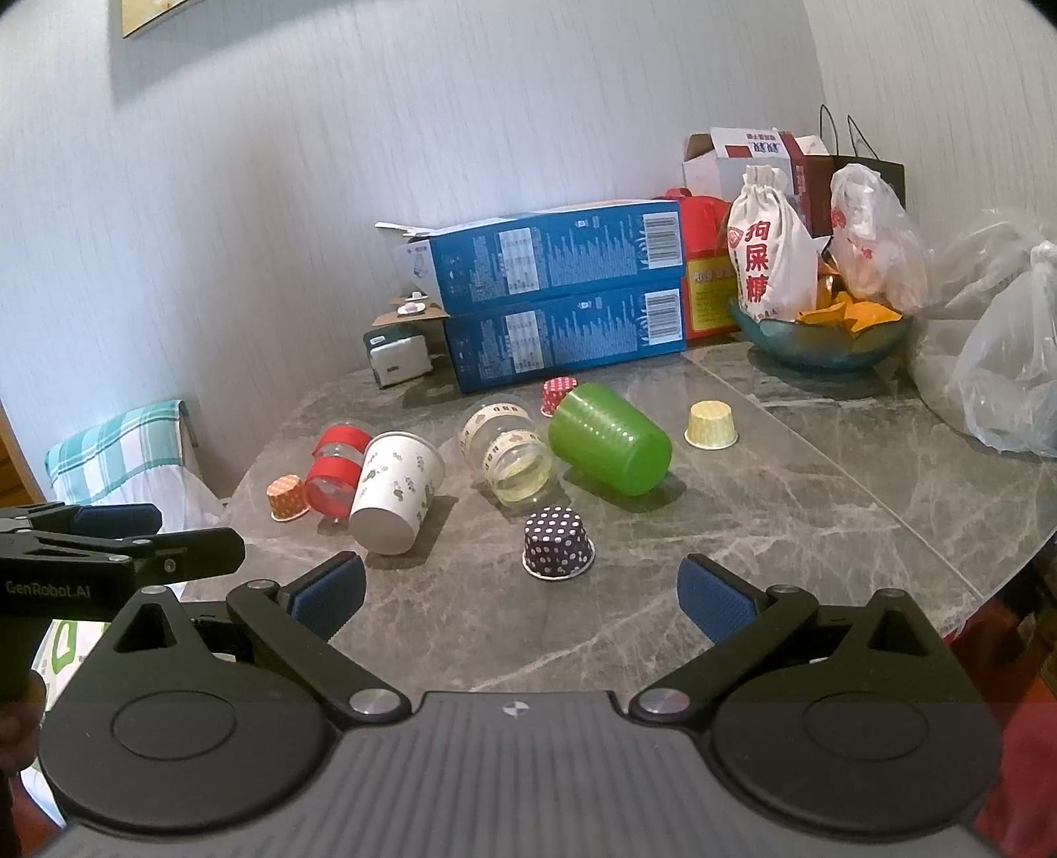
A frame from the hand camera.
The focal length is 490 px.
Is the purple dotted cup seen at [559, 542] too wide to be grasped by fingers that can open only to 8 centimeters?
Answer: No
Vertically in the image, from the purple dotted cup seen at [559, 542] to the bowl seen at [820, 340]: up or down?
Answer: Up
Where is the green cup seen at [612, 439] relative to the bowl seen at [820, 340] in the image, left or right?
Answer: Left
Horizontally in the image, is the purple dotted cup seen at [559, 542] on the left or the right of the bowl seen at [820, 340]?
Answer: Left
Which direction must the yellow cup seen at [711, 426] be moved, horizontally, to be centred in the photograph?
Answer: Left
